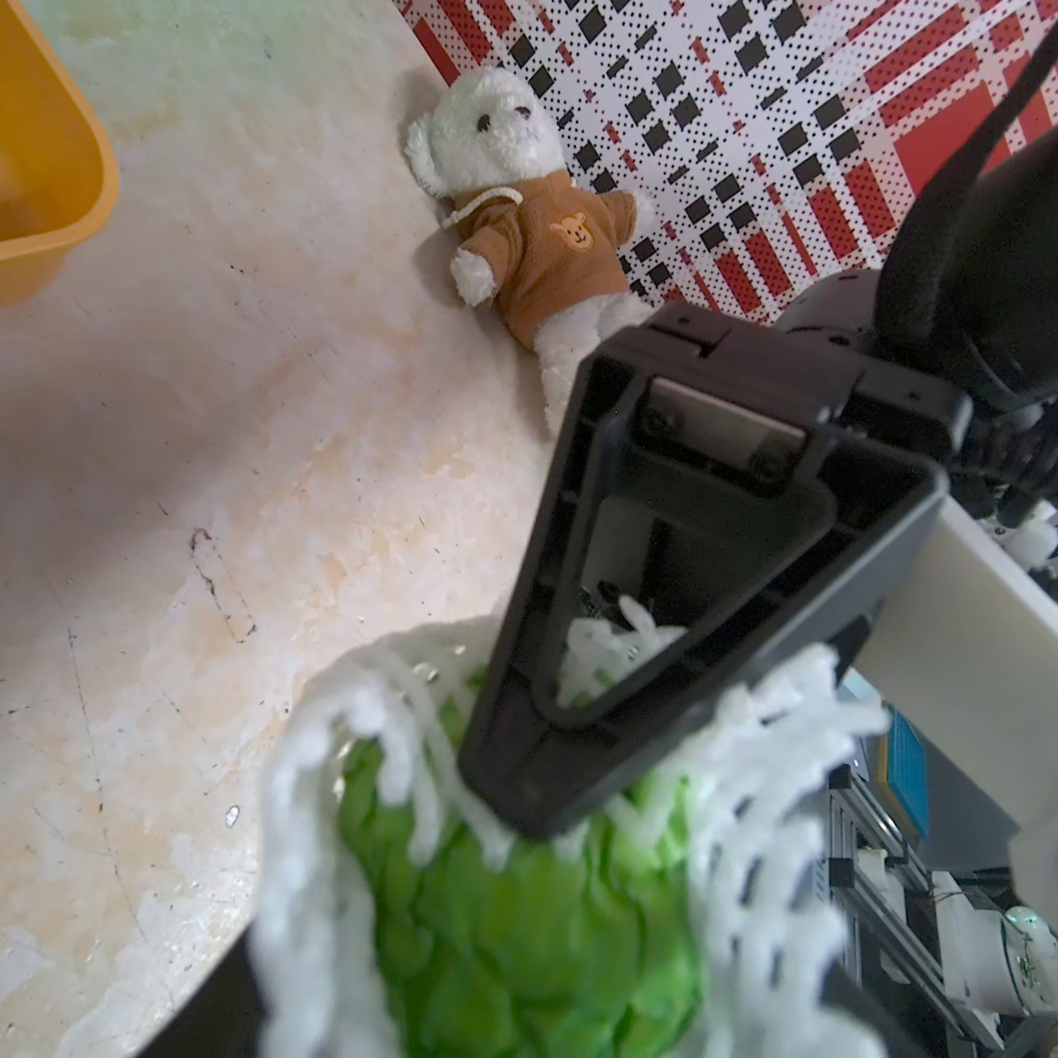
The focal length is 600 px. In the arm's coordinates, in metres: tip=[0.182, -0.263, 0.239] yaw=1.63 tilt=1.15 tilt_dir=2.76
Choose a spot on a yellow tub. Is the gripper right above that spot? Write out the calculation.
Yellow tub: pixel (5, 156)
Spot straight below the gripper: (523, 859)
Error right in the image ≈ -0.133 m
Error up in the image ≈ 0.267 m
Image right, in the arm's axes = (cos(yaw), sin(yaw)) = (cos(1.63), sin(1.63)) = (-0.059, 0.998)
Image up, in the arm's axes = (-sin(yaw), cos(yaw)) = (-0.998, -0.059)
Move = error right × image right + error up × image up = -0.133 × (-0.059, 0.998) + 0.267 × (-0.998, -0.059) = (-0.259, -0.148) m
Goal = tip + move = (0.182, -0.263) + (-0.259, -0.148) = (-0.077, -0.411) m
Distance to move = √((-0.259)² + (-0.148)²) = 0.298 m
Lined up (within 0.02 m)? 0.298 ≥ 0.02, so no
